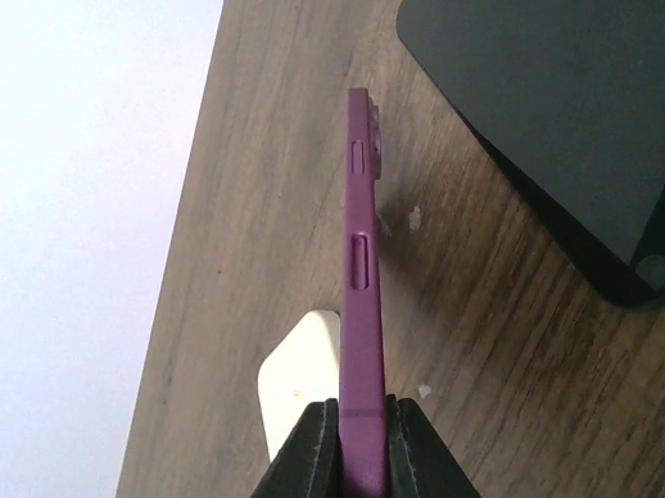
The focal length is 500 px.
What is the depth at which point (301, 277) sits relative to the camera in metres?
0.265

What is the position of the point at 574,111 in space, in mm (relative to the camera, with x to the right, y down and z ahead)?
(64, -37, 129)

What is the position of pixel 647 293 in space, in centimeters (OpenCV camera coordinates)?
(7.2, 1.0, 11.1)

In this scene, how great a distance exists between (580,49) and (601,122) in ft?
0.072

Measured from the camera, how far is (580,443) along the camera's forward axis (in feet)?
0.415

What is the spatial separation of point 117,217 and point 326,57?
0.294 metres

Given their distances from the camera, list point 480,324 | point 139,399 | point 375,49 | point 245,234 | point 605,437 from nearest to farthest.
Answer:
point 605,437
point 480,324
point 375,49
point 245,234
point 139,399

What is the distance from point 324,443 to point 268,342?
0.222 m

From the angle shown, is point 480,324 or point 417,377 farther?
point 417,377

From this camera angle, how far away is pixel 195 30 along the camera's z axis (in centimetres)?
43.6

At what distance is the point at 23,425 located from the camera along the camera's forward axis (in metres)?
0.515

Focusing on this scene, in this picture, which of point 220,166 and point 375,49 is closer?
point 375,49

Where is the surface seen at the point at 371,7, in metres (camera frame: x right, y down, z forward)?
(0.018, -0.113, 0.232)

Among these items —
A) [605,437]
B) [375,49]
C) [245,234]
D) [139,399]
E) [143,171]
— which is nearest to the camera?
[605,437]

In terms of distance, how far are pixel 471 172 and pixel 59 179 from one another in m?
0.388

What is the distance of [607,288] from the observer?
118 mm

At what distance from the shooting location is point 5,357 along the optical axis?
1.571 ft

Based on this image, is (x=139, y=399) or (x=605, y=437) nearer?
(x=605, y=437)

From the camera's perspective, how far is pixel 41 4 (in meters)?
0.382

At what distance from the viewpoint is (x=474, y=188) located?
0.547 feet

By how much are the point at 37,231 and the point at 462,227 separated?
0.407m

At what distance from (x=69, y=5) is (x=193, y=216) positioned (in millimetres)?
184

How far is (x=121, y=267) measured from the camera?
1.619 ft
